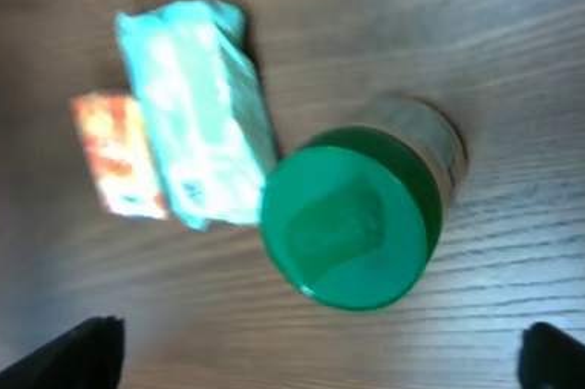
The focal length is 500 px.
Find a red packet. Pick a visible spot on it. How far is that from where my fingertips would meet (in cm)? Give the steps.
Where the fingertips would meet: at (322, 345), depth ≈ 9.5 cm
Red packet: at (104, 112), depth ≈ 28.6 cm
Ahead = object depth − fingertip depth = 28.6 − 9.5 = 19.1 cm
Right of the fingertips ≈ -12.6 cm
Down from the fingertips ≈ -6.4 cm
Straight-line distance = √(ahead² + right² + down²) = √(19.1² + (-12.6)² + (-6.4)²) = 23.8 cm
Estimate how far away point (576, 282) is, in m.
0.23
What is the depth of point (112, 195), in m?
0.31
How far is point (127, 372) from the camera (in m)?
0.41
